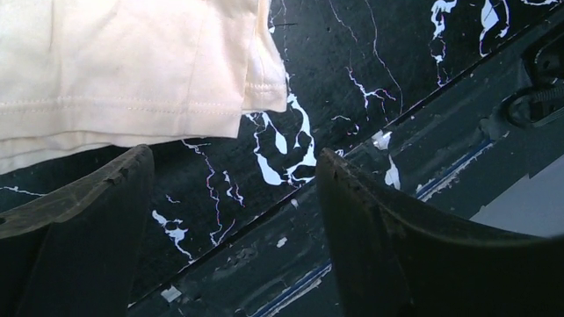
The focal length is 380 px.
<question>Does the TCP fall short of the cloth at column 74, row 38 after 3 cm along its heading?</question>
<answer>Yes</answer>
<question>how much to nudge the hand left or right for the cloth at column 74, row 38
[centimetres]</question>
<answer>Left 6.9 cm</answer>
